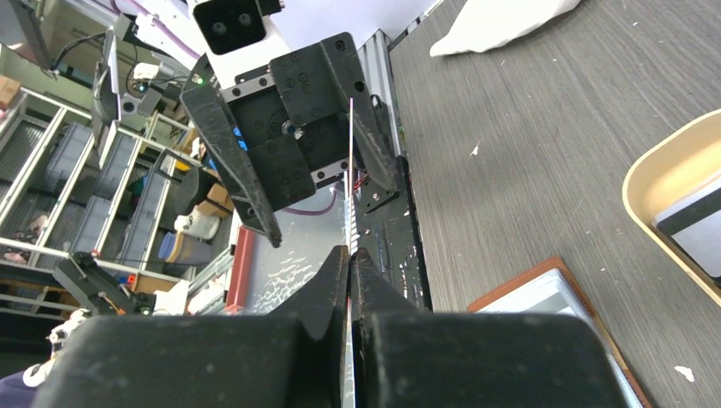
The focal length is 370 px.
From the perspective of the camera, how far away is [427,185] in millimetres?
484

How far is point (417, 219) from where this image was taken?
19.05 inches

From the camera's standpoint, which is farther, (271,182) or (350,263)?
(271,182)

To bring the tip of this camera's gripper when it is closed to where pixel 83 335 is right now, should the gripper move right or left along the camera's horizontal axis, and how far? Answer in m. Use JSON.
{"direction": "left", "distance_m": 0.022}

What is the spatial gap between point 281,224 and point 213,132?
1.787 feet

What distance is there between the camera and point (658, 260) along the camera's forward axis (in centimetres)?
27.1

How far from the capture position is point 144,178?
150.83 inches

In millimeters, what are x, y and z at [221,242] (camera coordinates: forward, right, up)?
(3495, -1280, -324)

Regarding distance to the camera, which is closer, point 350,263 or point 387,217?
point 350,263

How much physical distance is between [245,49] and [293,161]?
8.6cm

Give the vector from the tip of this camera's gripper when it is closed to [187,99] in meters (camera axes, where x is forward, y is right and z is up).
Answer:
(0.085, -0.105, 0.088)

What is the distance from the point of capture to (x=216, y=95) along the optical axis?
238 millimetres

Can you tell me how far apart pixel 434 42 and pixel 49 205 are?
4.069 m

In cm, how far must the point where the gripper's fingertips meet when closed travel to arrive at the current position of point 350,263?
2.7

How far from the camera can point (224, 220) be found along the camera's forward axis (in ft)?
11.710

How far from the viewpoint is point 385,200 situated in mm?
530

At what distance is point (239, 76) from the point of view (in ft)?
0.847

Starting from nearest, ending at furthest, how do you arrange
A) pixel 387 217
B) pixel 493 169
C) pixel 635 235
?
pixel 635 235, pixel 493 169, pixel 387 217

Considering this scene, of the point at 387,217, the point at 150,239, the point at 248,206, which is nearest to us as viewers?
the point at 248,206

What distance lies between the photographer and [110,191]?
3.655 meters

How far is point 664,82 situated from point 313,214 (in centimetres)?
51.6

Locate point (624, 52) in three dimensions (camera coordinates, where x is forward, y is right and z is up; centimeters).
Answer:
(34.5, 25.4, 14.8)

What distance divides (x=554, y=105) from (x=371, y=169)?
255 millimetres

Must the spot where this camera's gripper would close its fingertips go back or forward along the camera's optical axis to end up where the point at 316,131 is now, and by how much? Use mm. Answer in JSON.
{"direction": "forward", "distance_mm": 129}

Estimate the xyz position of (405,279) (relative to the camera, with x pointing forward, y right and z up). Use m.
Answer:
(0.456, 0.061, -0.088)

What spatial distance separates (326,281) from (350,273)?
13 millimetres
